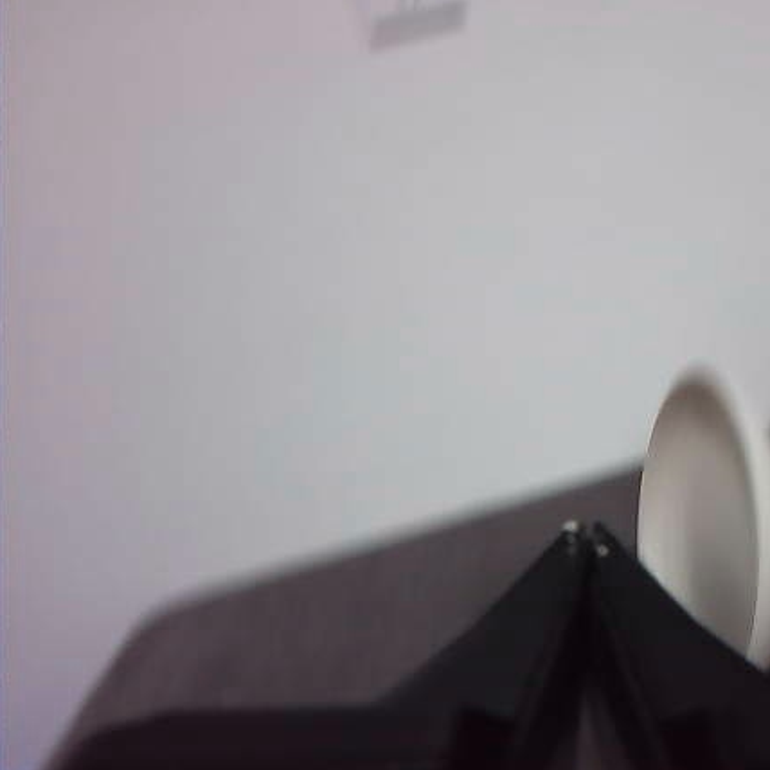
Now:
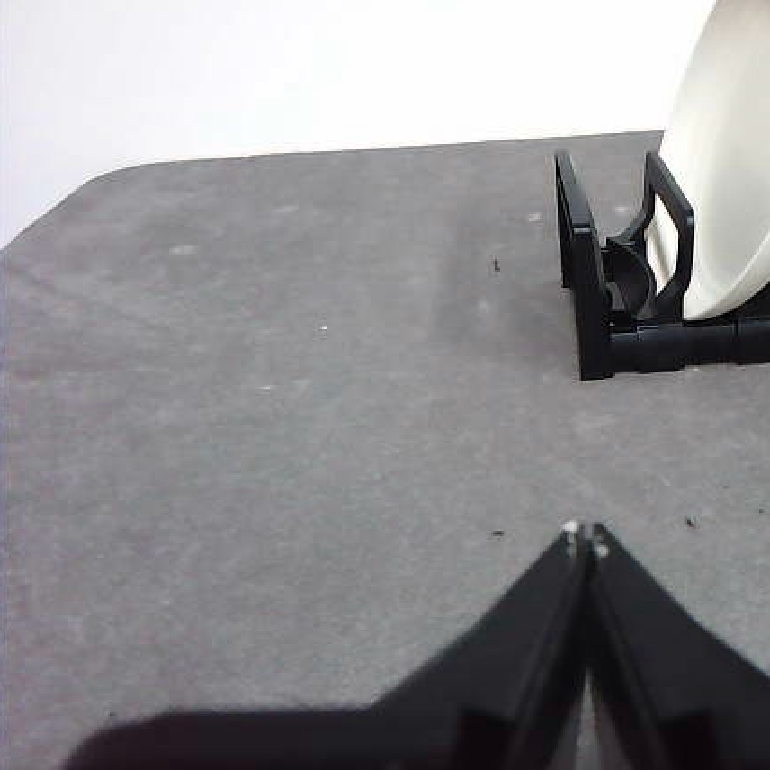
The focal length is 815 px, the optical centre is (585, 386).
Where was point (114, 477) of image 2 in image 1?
out of view
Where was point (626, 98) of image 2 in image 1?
[598, 445]
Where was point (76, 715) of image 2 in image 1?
out of view
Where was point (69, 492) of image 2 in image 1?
out of view
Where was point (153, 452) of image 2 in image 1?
out of view
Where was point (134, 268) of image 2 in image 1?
hidden
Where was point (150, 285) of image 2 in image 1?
hidden
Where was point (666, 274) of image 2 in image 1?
hidden
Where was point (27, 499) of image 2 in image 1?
out of view
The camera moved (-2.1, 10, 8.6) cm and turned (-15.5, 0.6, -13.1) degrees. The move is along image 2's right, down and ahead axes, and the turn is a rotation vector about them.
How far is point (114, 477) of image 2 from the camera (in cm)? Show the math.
Same point in image 1: out of view, so can't triangulate
Estimated depth ≈ 34.5 cm
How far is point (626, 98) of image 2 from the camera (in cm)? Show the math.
Same point in image 1: (598, 445)
Lens distortion: small
Without the rotation = (598, 445) rotated by (15.5, -0.6, 13.1) degrees = (601, 225)
Shift in y = 225 - 98 = 127 px
Pixels from centre = 225 - 386 = -161 px
Depth = (focal length × move down - pixels from centre × move ahead) / shift = (815 × 10 - (-161) × 8.6) / 127 = (8150 - (-1384.6)) / 127 = 9534.6 / 127 = 75.1 cm
